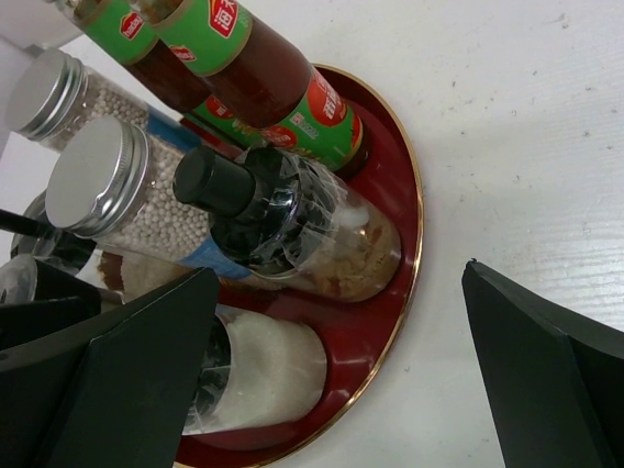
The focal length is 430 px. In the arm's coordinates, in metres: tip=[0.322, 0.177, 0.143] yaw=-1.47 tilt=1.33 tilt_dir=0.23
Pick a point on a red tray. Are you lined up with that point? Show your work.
Red tray: at (357, 333)
Spot straight below the gripper: (451, 329)
Gap right in the image ≈ -0.058 m
Gap up in the image ≈ 0.003 m
Image right, in the arm's axes = (cos(yaw), sin(yaw)) = (cos(-1.47), sin(-1.47)) = (0.101, -0.995)
Image up, in the arm's axes = (-sin(yaw), cos(yaw)) = (0.995, 0.101)
Move = gap right · image right + gap up · image up = -0.058 · (0.101, -0.995) + 0.003 · (0.995, 0.101) = (-0.003, 0.058) m
New position = tip + move = (0.322, 0.177) + (-0.003, 0.058) = (0.319, 0.235) m
Length of the move = √((-0.003)² + 0.058²) = 0.058 m
Lined up (within 0.02 m)? 0.058 ≥ 0.02, so no
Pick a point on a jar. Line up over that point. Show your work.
Jar: at (262, 377)
Spot straight below the gripper: (451, 329)
Gap right in the image ≈ -0.081 m
Gap up in the image ≈ -0.026 m
Image right, in the arm's axes = (cos(yaw), sin(yaw)) = (cos(-1.47), sin(-1.47)) = (0.101, -0.995)
Image up, in the arm's axes = (-sin(yaw), cos(yaw)) = (0.995, 0.101)
Move = gap right · image right + gap up · image up = -0.081 · (0.101, -0.995) + (-0.026) · (0.995, 0.101) = (-0.034, 0.078) m
New position = tip + move = (0.322, 0.177) + (-0.034, 0.078) = (0.288, 0.255) m
Length of the move = √((-0.034)² + 0.078²) = 0.085 m
Lined up before moving (within 0.02 m)? 0.085 ≥ 0.02, so no
